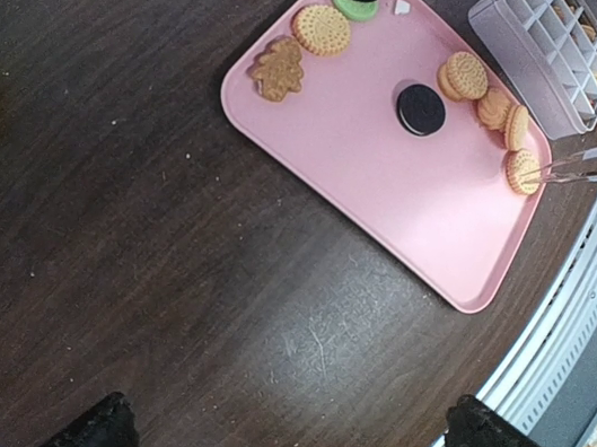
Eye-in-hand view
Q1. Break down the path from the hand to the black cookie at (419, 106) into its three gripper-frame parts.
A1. Right: 0.109 metres, up: 0.055 metres, forward: 0.256 metres.

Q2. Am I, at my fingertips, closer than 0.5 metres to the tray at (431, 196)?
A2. Yes.

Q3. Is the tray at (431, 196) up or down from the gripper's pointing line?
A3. Down.

